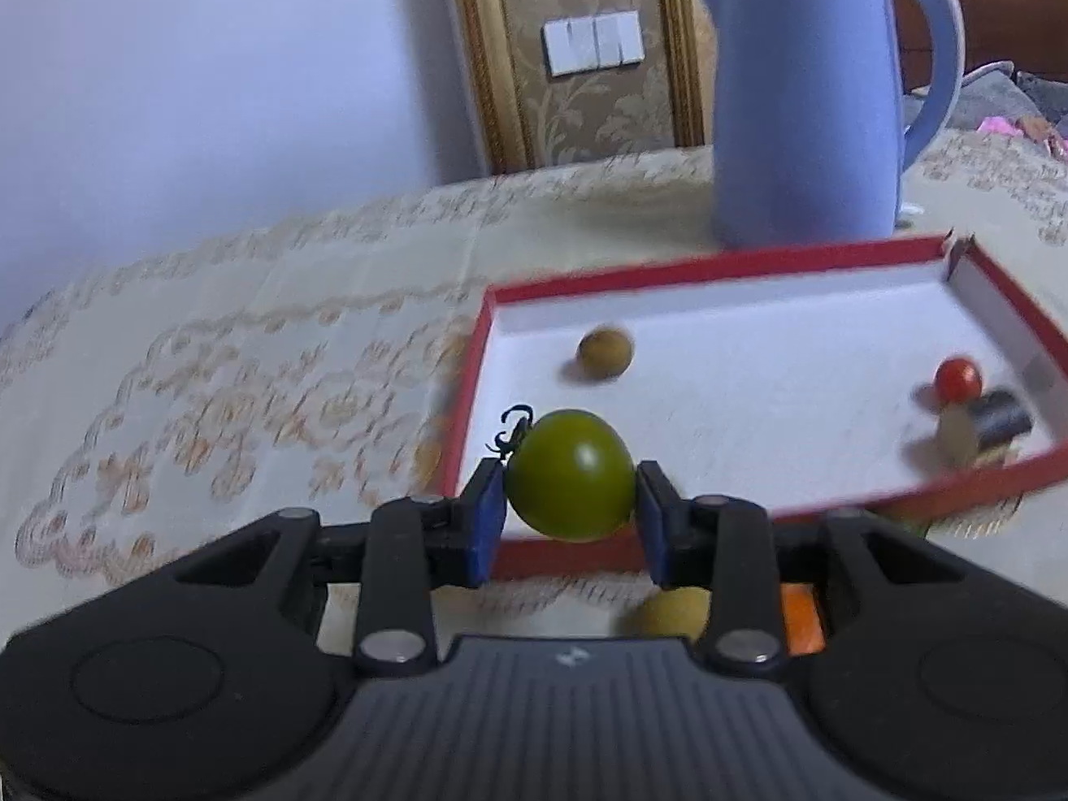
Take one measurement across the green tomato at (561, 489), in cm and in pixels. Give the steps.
Actual size ≈ 3.1 cm
Opposite edges: (558, 540), (566, 408)
Size in pixels = √((566 − 558)² + (540 − 408)²) = 132 px
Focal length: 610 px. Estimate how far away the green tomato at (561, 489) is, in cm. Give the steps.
Depth = focal length × actual size / size in pixels = 610 × 3.1 / 132 = 14.3 cm
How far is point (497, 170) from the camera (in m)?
0.997
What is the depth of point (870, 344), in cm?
32.1
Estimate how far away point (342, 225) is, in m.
0.616
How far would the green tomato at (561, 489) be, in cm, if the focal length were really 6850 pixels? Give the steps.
Depth = focal length × actual size / size in pixels = 6850 × 3.1 / 132 = 160.9 cm
